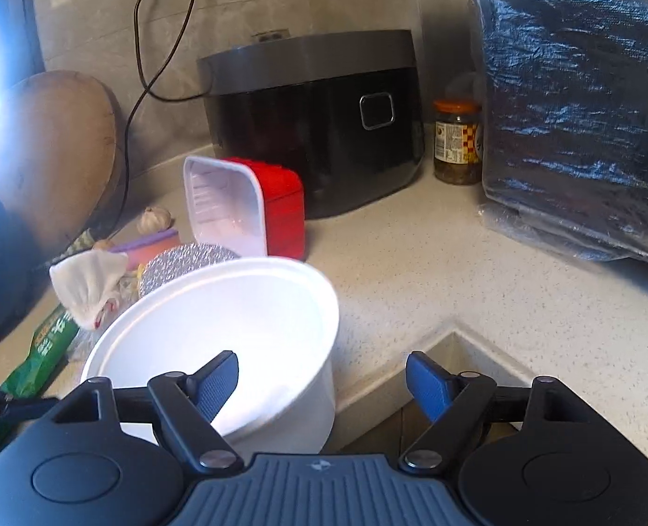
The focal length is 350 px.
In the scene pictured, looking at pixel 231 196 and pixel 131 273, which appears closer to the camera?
pixel 131 273

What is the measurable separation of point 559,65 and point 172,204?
58.1 centimetres

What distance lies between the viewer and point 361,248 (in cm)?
35.4

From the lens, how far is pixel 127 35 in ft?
1.496

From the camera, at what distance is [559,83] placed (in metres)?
0.211

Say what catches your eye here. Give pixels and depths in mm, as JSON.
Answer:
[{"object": "black rice cooker", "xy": [317, 121], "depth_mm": 349}, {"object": "foil-wrapped box", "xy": [589, 121], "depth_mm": 203}, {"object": "jar", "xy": [457, 144], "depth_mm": 415}]

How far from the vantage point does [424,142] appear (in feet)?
1.487

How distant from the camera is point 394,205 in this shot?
1.394ft

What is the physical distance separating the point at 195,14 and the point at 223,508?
2.383 ft

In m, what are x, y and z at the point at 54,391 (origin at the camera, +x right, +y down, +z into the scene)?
(-0.249, 0.115, 0.234)

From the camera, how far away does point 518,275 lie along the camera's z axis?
0.926 ft

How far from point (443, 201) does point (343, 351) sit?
0.265 m

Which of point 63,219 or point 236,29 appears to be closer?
point 63,219

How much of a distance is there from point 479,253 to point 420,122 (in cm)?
19.9

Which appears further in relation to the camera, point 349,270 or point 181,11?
point 181,11

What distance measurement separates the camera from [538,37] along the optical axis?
0.204 metres

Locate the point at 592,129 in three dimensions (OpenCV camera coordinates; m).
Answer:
(0.216, -0.111, 0.204)

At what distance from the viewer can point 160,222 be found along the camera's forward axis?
18.01 inches
